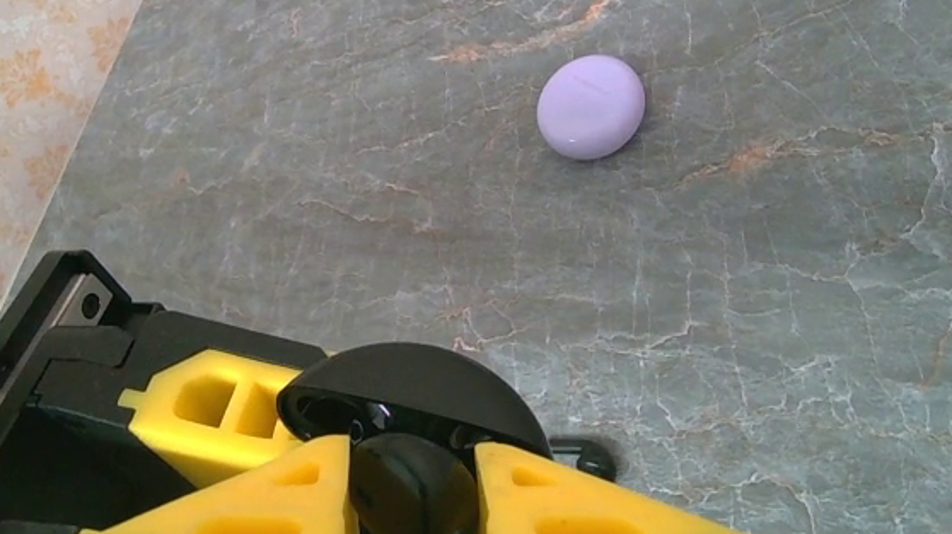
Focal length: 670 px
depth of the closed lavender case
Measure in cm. I'd say 29.7 cm.
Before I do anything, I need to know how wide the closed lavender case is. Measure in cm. 4.9 cm
